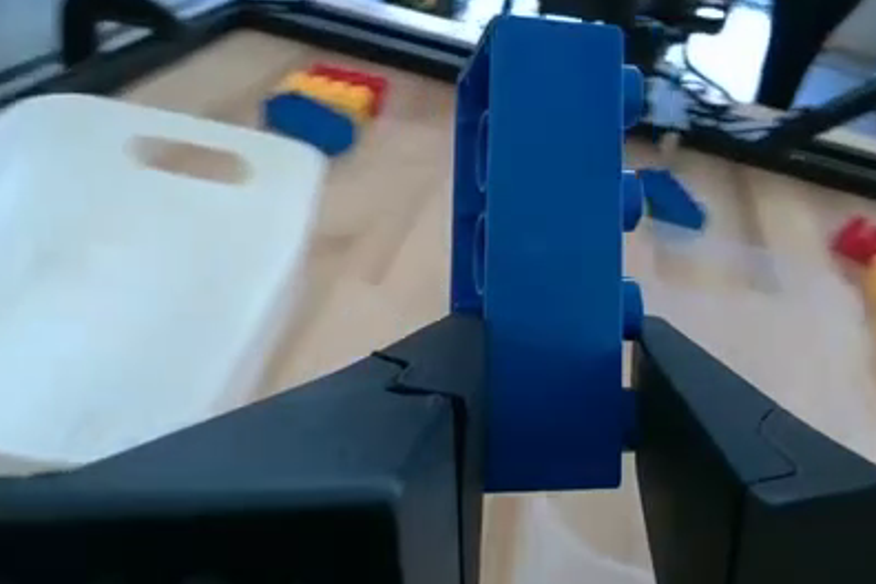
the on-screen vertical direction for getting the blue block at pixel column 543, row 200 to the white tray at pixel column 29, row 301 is down
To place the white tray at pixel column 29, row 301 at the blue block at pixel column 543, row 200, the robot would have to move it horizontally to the right in the image.
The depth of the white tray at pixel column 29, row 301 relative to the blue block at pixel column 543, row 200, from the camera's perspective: farther.
